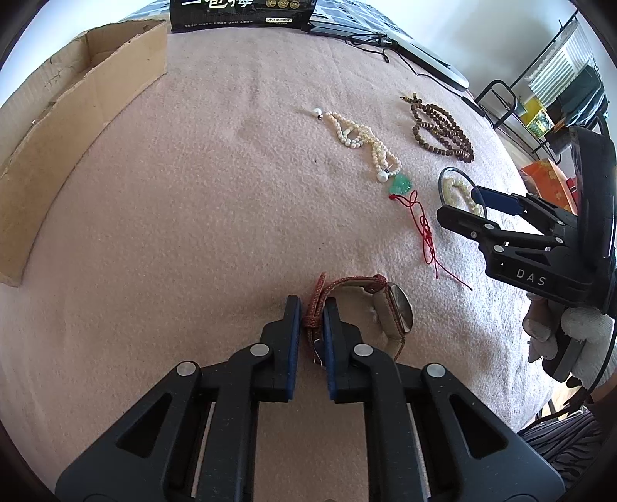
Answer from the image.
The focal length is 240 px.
Along the camera's viewing axis, the surface at x=378, y=86 is 25.1 cm out.
Relative to the camera, the surface at x=235, y=253 sits at a depth of 12.6 cm.
From the camera's viewpoint, the farther of the surface at x=174, y=376 and the surface at x=127, y=114 is the surface at x=127, y=114.
